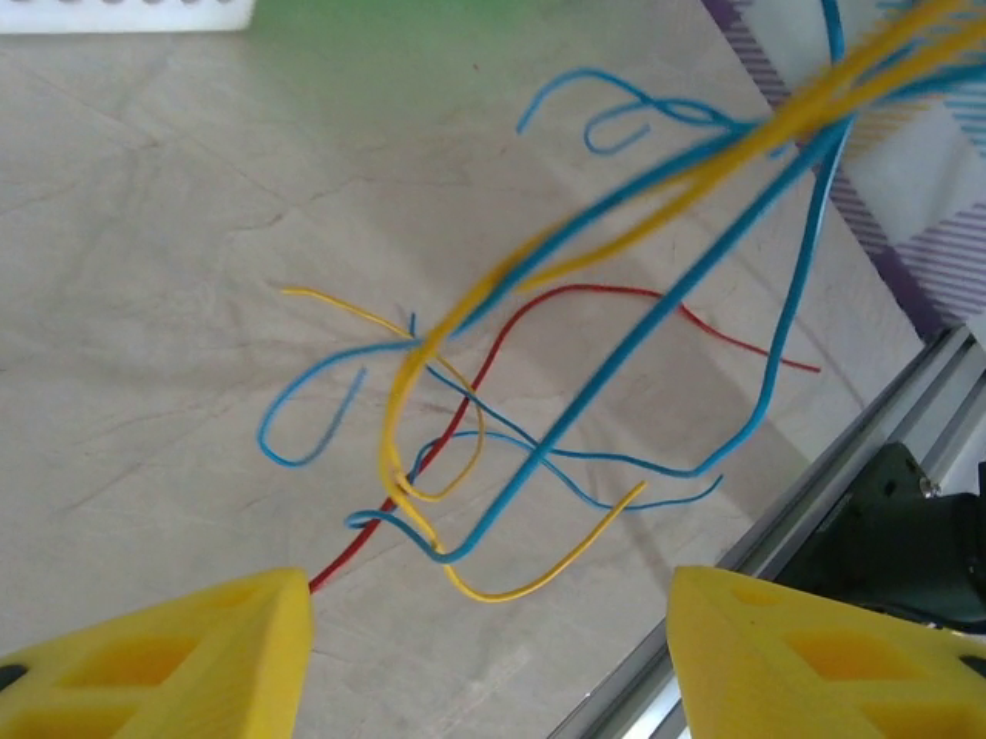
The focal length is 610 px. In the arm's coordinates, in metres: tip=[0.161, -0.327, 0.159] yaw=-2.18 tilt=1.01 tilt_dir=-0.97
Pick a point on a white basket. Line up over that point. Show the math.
White basket: at (83, 22)
Going straight down, the gripper lands at: (284, 637)
Offset right in the picture ≈ -0.112 m
Offset up in the picture ≈ 0.218 m
Picture right, in the arm's axes = (cos(yaw), sin(yaw)) = (cos(-2.18), sin(-2.18)) = (-0.572, -0.820)
Picture up, in the arm's axes = (-sin(yaw), cos(yaw)) = (0.820, -0.572)
Move = offset right × picture right + offset up × picture up = -0.112 × (-0.572, -0.820) + 0.218 × (0.820, -0.572) = (0.243, -0.033) m
Target = tip + move = (0.161, -0.327) + (0.243, -0.033) = (0.404, -0.360) m
Distance to move = √(0.243² + (-0.033)²) = 0.245 m
Lined up before moving (within 0.02 m)? 0.245 ≥ 0.02, so no
